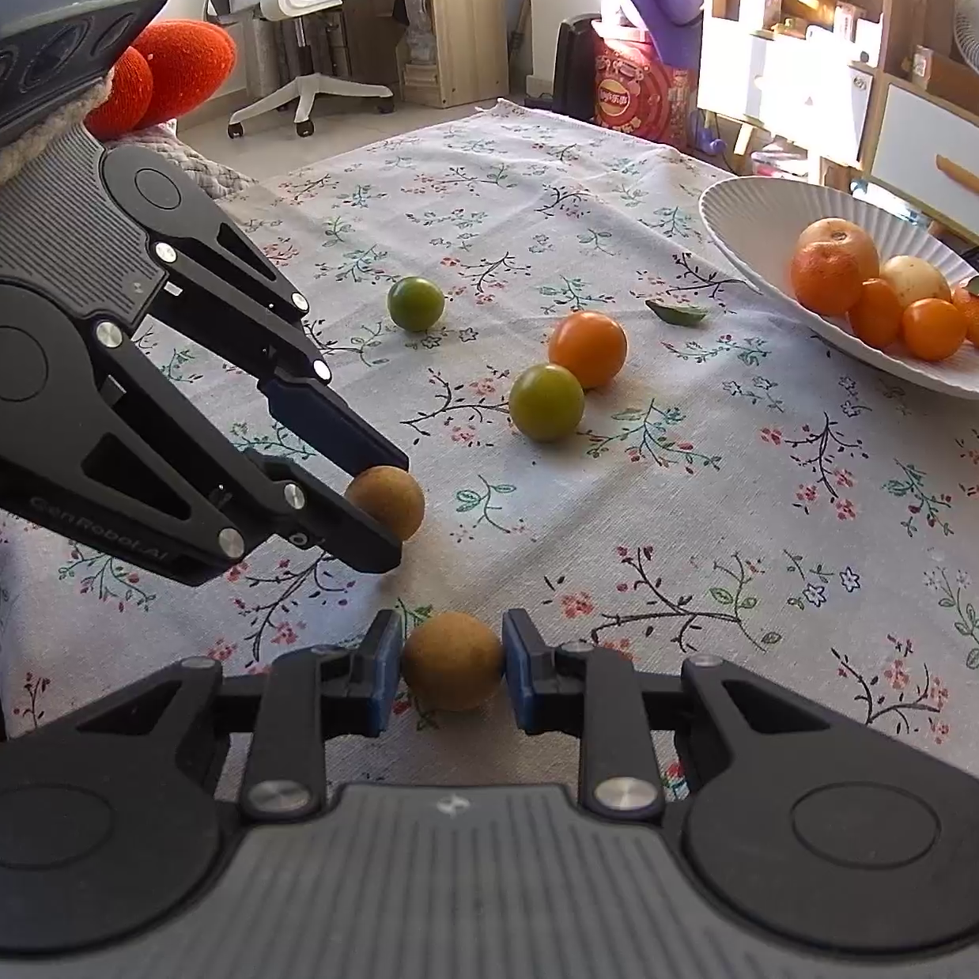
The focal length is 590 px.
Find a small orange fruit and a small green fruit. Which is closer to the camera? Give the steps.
Small orange fruit: at (931, 323), depth ≈ 20.4 cm
Small green fruit: at (417, 302), depth ≈ 26.6 cm
Comparison: 20.4 < 26.6
Closer: small orange fruit
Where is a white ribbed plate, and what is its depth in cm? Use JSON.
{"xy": [756, 217], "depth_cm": 28.4}
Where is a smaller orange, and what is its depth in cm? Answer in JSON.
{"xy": [879, 313], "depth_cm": 22.1}
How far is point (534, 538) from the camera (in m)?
0.19
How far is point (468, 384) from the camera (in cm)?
25.0
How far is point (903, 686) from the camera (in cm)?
14.2
